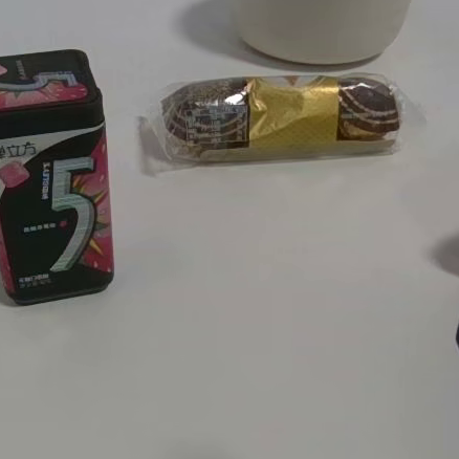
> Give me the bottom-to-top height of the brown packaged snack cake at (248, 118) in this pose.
It stands 32 millimeters high.
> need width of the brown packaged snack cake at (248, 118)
I'd say 36 millimeters.
